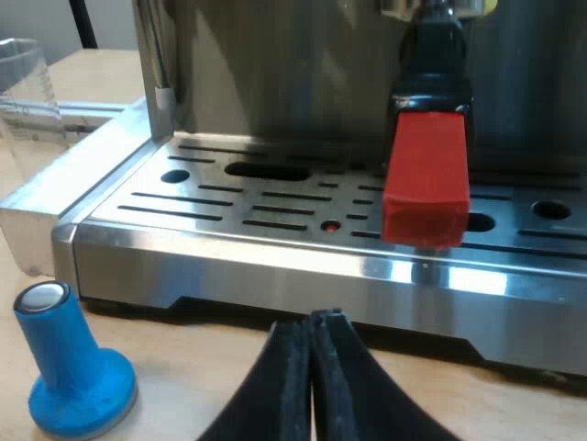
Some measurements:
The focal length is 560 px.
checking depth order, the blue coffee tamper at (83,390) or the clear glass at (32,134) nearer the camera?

That would be the blue coffee tamper.

